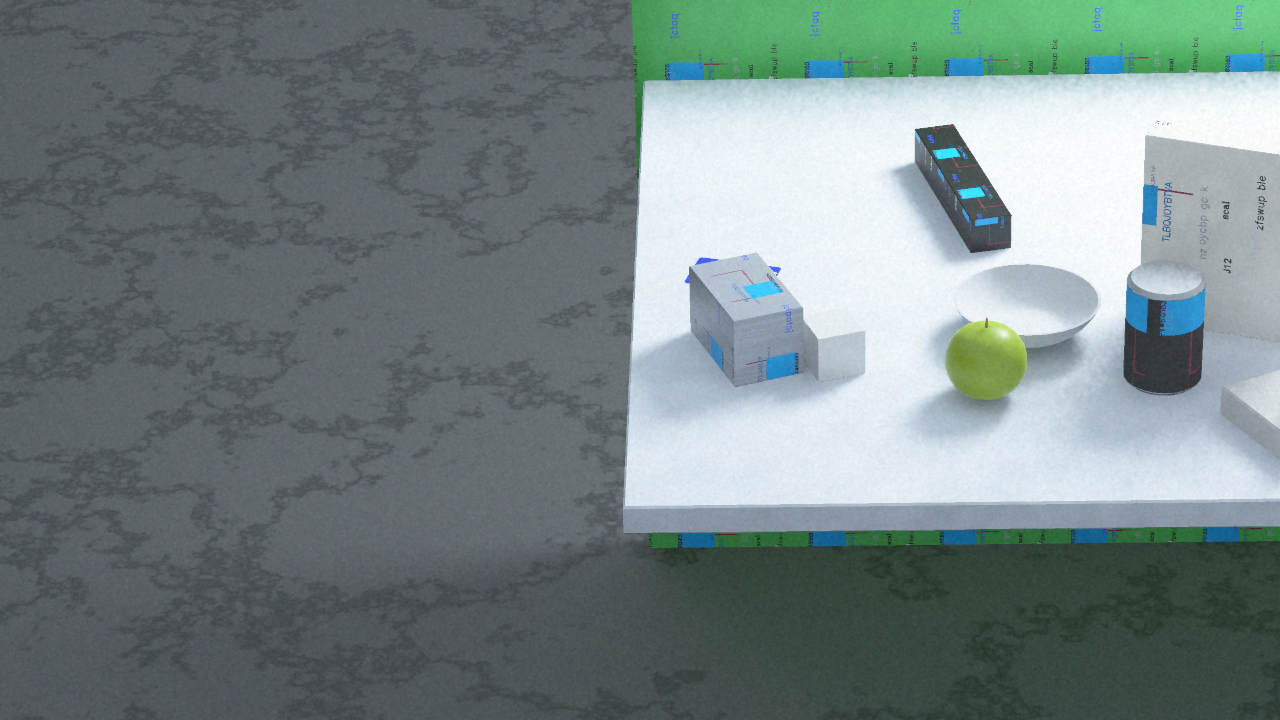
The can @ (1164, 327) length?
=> about 0.13 m
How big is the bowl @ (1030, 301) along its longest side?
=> about 0.13 m
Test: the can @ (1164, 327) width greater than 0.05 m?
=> yep
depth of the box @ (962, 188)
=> about 4.21 m
